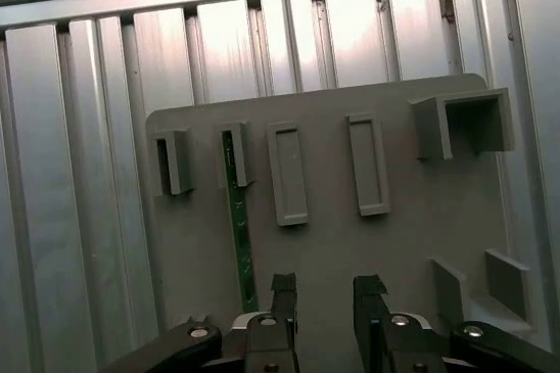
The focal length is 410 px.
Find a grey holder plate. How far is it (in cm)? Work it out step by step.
Pixel: (345, 204)
Opposite edges: (159, 253), (502, 213)
Size in pixels = sqrt((502 - 159)^2 + (253 - 213)^2) = 345 px
Physical size ≈ 20.7 cm
Distance = focal length * physical size / size in pixels = 410 * 20.7 / 345 = 24.6 cm
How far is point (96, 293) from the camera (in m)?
0.244
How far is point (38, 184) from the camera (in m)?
0.245
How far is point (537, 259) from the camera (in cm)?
24.8
